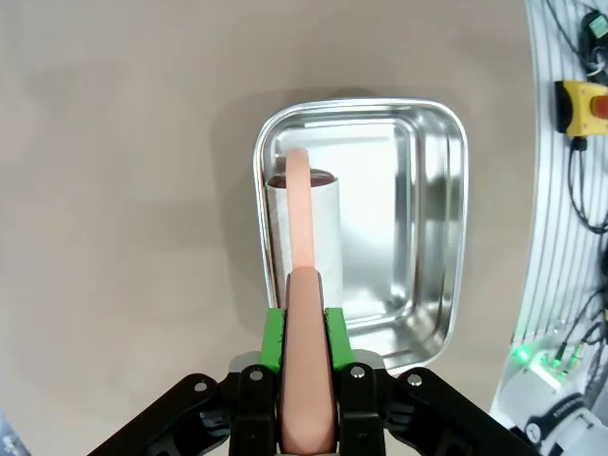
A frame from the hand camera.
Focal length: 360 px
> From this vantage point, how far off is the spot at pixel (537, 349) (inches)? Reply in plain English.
In this image, the depth of the spot at pixel (537, 349) is roughly 20.7 in.
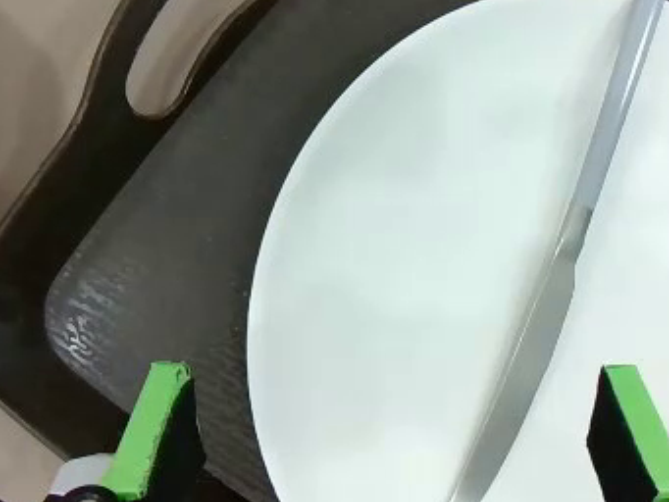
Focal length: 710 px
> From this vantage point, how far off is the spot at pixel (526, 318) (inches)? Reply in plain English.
In this image, the depth of the spot at pixel (526, 318) is roughly 9.7 in.
